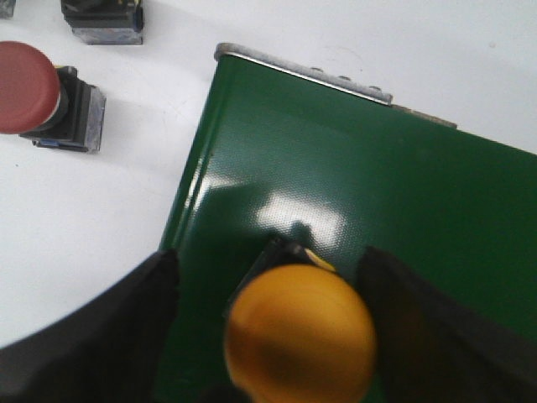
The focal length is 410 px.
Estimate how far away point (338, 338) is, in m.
0.10
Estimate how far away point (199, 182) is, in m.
0.18
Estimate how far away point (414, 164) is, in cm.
18.5
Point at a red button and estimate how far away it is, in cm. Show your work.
Position in the image: (28, 75)
Endpoints: (29, 46), (29, 129)
Apparent size = 129 - 46 = 83 px
Physical size ≈ 3.4 cm
Distance = focal length · physical size / apparent size = 410 · 3.4 / 83 = 16.8 cm
